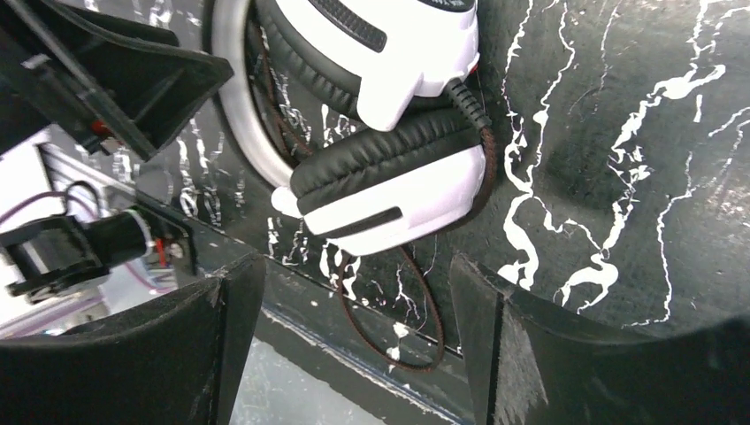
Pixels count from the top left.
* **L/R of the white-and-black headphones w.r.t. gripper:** right
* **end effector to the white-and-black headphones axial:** 0.056 meters
